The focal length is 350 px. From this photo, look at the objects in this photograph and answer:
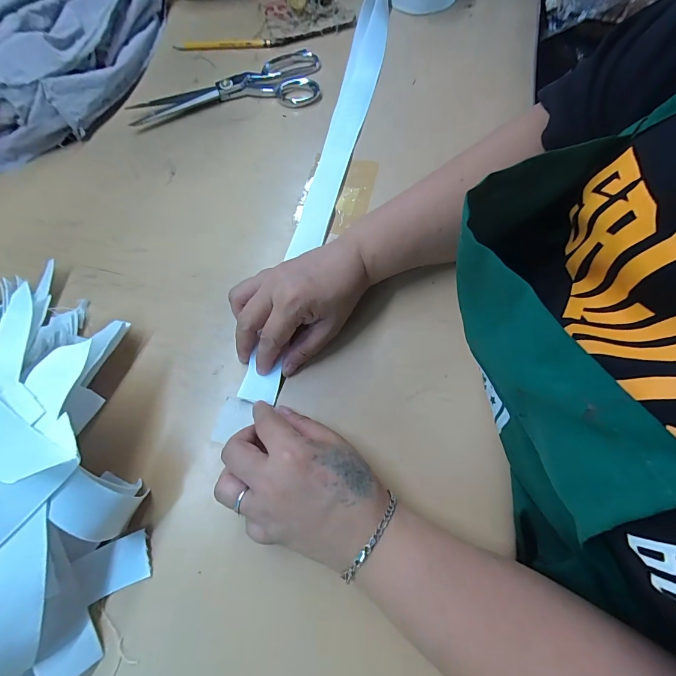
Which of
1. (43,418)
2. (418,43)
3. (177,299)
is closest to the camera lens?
(43,418)

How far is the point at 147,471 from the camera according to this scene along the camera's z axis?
10.59 inches

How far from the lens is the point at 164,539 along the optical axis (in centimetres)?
24.9

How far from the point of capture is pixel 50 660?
213 mm

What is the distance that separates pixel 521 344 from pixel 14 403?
0.293 metres

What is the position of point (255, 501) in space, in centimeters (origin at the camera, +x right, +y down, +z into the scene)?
(-5.1, 10.2, 21.8)

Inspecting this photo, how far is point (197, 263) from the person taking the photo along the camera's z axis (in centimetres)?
34.7

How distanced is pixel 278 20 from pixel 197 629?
67.7 centimetres

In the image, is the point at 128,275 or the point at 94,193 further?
the point at 94,193

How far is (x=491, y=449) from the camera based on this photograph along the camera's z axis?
254 mm

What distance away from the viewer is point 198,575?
0.239 m

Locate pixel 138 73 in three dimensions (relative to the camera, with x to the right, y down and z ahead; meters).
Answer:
(-0.268, -0.355, 0.471)

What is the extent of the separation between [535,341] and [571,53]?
650 millimetres

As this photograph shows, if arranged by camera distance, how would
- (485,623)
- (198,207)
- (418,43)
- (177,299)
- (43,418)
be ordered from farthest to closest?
(418,43)
(198,207)
(177,299)
(43,418)
(485,623)

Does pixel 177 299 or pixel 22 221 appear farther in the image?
pixel 22 221

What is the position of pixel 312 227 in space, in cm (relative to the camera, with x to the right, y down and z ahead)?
(-2.5, -10.9, 34.8)

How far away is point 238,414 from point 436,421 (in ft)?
0.512

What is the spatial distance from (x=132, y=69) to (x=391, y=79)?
34.2cm

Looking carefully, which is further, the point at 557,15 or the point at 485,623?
the point at 557,15

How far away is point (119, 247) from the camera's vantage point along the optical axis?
0.356 meters

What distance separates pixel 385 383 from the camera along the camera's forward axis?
0.283m

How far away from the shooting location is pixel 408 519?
211 mm

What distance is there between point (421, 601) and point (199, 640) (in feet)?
0.488
